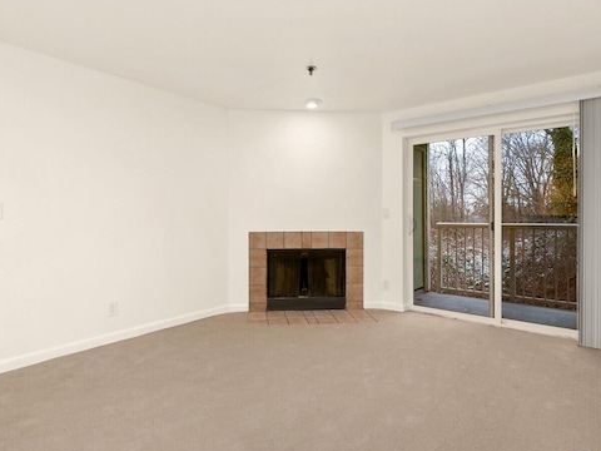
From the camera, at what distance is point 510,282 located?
4848mm

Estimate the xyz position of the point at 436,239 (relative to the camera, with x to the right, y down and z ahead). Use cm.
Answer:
(154, 16, 498)

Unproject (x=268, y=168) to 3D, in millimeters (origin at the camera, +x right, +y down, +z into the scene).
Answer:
(-361, -639, 4799)

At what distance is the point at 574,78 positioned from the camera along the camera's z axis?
367 cm

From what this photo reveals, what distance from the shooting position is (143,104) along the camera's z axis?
383 cm

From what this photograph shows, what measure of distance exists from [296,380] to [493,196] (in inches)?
109

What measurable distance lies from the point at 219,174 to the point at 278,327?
68.7 inches

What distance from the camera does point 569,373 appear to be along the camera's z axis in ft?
9.76

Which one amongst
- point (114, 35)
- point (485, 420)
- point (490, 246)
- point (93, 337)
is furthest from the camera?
point (490, 246)

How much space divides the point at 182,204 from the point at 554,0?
131 inches

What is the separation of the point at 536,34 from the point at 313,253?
2.97 meters

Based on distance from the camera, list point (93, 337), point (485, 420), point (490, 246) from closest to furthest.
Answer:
point (485, 420) → point (93, 337) → point (490, 246)

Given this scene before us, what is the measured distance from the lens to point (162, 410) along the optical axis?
2358mm

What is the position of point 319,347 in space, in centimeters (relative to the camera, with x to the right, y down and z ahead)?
(15, 98, 350)

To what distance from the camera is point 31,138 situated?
9.96 ft

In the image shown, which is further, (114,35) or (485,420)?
(114,35)

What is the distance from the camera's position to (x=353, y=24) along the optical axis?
2.61m

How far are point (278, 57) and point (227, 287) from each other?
8.53 feet

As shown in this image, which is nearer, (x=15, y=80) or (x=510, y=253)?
(x=15, y=80)

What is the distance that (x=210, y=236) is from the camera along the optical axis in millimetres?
4561

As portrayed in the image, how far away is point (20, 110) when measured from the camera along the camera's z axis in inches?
117

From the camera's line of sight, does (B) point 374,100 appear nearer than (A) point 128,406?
No

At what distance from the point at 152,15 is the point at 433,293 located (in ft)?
13.8
